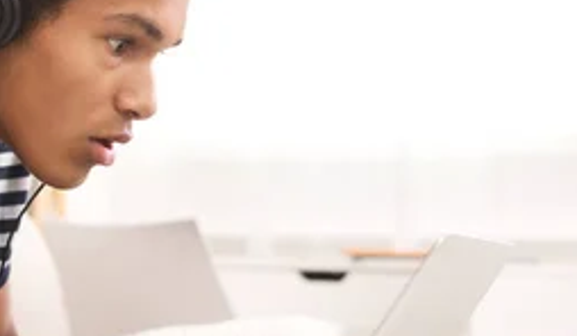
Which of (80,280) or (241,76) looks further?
(241,76)

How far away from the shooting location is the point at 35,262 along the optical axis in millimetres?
1853

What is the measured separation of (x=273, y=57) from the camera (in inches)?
112

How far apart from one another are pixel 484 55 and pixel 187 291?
83cm

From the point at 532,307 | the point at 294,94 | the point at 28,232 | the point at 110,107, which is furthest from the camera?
the point at 294,94

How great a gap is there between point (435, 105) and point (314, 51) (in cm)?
25

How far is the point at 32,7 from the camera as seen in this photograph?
3.36ft

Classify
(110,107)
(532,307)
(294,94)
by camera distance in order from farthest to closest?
1. (294,94)
2. (532,307)
3. (110,107)

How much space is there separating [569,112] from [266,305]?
24.0 inches

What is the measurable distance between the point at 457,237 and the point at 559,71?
1.72 metres

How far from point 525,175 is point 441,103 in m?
0.19

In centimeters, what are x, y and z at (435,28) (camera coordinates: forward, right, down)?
(270, 25, -24)

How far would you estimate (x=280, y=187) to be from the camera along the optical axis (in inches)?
112

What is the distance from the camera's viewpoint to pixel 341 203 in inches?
110

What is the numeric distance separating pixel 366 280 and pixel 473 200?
352mm

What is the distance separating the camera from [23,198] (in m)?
1.23

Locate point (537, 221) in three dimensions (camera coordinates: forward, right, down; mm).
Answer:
(2645, 419, 90)

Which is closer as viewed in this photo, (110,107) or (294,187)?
(110,107)

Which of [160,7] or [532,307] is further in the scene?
[532,307]

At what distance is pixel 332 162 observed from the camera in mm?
2801

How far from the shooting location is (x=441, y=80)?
2703 millimetres

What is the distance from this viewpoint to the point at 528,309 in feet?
7.63

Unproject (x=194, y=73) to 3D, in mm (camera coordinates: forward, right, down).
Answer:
(2920, -179, -179)
